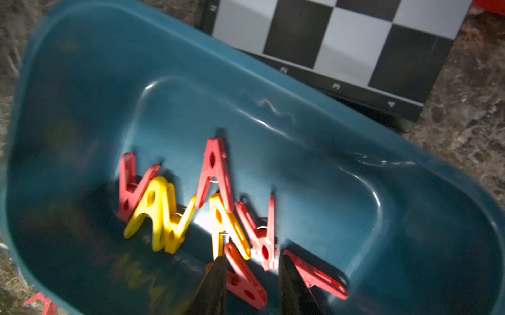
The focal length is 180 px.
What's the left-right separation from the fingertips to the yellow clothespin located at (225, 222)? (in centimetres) 2.1 left
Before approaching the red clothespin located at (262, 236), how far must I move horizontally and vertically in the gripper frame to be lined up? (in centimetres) 0.9 right, then 2.9 down
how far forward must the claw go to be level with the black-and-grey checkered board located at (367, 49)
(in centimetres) 5.2
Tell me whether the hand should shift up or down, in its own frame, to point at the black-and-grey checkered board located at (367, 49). up
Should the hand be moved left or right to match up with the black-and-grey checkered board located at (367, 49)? right
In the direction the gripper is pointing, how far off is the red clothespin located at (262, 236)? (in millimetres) 42
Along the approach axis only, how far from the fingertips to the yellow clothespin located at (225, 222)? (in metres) 0.045
